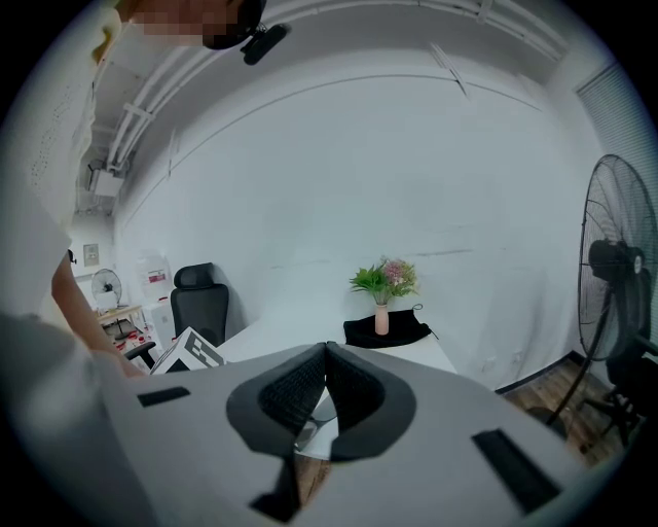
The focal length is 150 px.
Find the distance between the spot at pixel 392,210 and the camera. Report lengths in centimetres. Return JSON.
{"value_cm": 64.1}
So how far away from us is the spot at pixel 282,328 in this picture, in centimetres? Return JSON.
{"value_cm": 72.7}
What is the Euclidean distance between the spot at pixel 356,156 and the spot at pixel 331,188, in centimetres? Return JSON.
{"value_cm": 19.7}
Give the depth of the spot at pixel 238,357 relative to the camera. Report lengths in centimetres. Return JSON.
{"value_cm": 50.3}
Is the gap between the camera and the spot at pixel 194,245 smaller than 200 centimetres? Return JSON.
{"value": true}
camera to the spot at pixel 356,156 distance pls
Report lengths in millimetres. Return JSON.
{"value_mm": 641}
